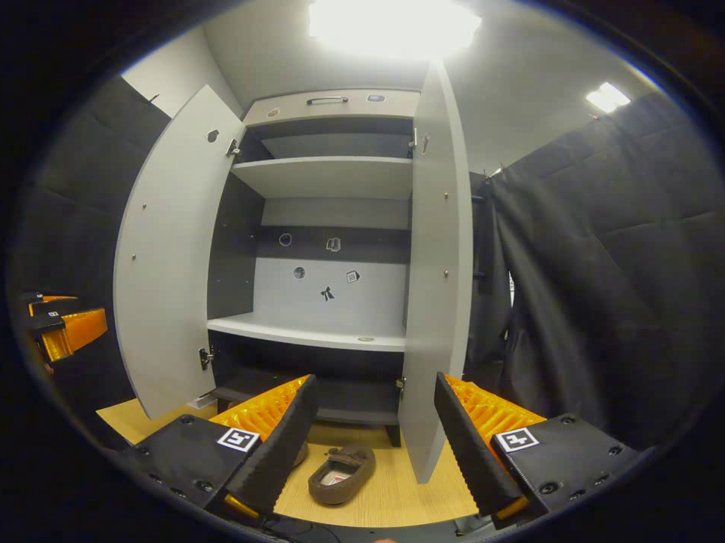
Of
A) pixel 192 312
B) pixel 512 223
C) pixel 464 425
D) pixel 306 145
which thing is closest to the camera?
pixel 464 425

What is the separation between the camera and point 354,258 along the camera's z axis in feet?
2.41

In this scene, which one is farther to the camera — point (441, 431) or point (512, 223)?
point (512, 223)

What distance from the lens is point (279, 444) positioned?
67mm

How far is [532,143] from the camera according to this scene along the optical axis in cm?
110.7

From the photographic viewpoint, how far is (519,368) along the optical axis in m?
0.87

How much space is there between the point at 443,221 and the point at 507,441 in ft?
0.80

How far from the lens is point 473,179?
132.6cm

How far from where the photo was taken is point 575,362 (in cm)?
55.5

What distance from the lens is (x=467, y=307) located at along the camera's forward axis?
0.629 feet

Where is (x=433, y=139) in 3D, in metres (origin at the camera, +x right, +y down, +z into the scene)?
(0.101, -0.226, 0.299)

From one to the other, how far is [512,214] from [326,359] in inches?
47.19

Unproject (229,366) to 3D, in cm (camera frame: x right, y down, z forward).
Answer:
(-36.6, 28.6, 53.8)

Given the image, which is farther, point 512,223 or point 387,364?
point 512,223

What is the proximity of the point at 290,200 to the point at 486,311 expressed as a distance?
108.0 centimetres

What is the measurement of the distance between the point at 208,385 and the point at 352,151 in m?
0.85

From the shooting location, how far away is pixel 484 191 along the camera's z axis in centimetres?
130.5

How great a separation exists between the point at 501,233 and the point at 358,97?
1.08 m

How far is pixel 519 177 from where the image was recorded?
1.02 meters

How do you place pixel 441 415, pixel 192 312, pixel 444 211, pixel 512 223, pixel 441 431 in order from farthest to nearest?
pixel 512 223 > pixel 192 312 > pixel 444 211 > pixel 441 431 > pixel 441 415

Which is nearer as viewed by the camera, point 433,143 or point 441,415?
point 441,415

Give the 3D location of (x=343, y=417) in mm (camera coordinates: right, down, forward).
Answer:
(-44, 341, 414)

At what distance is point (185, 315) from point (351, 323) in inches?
18.60
